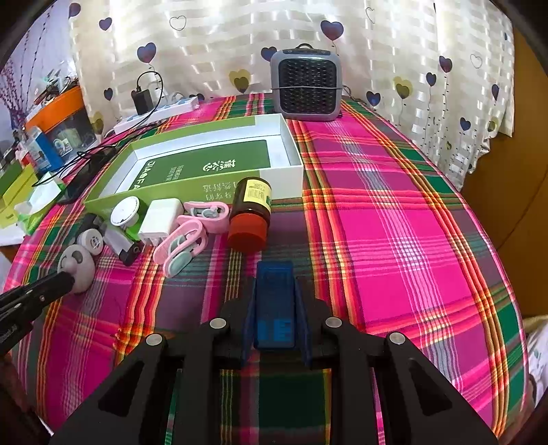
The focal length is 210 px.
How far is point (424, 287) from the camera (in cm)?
12.5
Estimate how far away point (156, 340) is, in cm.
6.4
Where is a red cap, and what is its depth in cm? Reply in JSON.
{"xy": [248, 232], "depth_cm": 13.7}
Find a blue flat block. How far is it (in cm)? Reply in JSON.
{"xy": [275, 301], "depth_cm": 10.9}
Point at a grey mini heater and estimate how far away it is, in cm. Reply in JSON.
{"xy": [307, 86], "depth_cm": 27.6}
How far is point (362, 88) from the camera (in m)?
0.45
